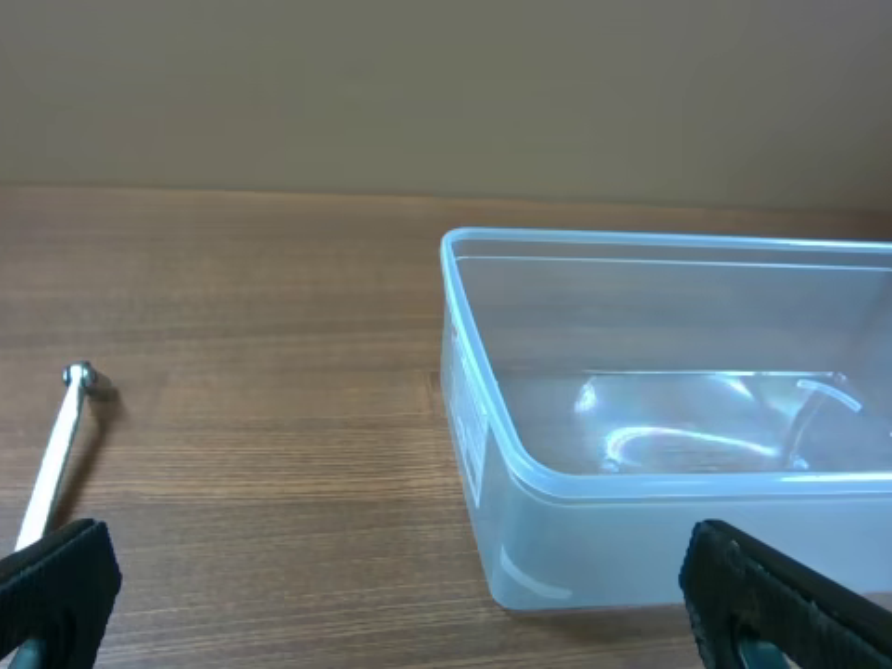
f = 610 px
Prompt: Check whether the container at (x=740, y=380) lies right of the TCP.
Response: yes

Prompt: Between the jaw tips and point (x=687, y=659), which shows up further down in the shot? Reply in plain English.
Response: Point (x=687, y=659) is further down in the shot.

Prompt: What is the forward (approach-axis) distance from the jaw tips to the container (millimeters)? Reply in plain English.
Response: Something like 279 millimetres.

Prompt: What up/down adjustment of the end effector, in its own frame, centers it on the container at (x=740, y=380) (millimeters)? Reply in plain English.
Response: It's 132 millimetres down in the gripper's frame.

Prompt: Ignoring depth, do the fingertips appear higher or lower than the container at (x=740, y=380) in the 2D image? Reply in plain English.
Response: The fingertips are lower in the 2D image.

